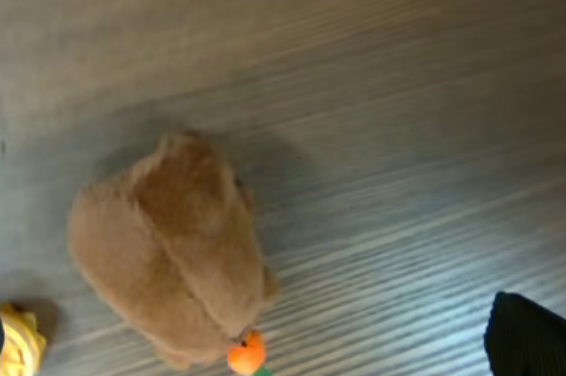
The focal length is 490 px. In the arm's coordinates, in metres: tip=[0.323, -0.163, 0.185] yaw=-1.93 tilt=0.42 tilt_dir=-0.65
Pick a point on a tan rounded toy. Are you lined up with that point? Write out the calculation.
Tan rounded toy: at (166, 250)
Going straight down, the gripper lands at: (214, 203)
Offset right in the image ≈ -0.020 m
Offset up in the image ≈ -0.017 m
Image right, in the arm's axes = (cos(yaw), sin(yaw)) = (cos(-1.93), sin(-1.93)) = (-0.352, -0.936)
Image up, in the arm's axes = (-sin(yaw), cos(yaw)) = (0.936, -0.352)
Move = offset right * image right + offset up * image up = -0.020 * (-0.352, -0.936) + (-0.017) * (0.936, -0.352) = (-0.009, 0.025) m
Goal = tip + move = (0.323, -0.163) + (-0.009, 0.025) = (0.314, -0.138) m
Distance to move = sqrt((-0.009)^2 + 0.025^2) = 0.027 m
Lined up (within 0.02 m)? 0.027 >= 0.02, so no
